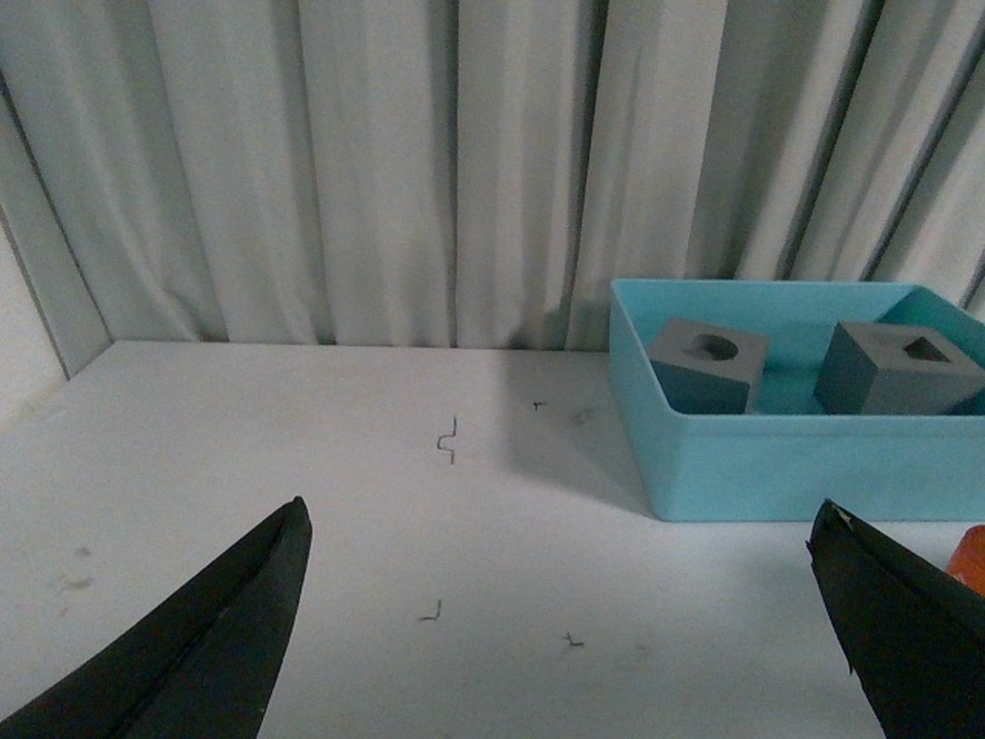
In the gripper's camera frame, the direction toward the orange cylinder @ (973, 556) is down.
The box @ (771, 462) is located 36.8 cm from the end effector's fingertips.
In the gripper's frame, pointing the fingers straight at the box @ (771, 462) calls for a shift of 18.3 cm to the right and 19.0 cm down.
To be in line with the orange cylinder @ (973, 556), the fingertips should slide 25.3 cm to the right.
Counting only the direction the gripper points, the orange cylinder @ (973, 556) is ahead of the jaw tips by 16.0 cm.
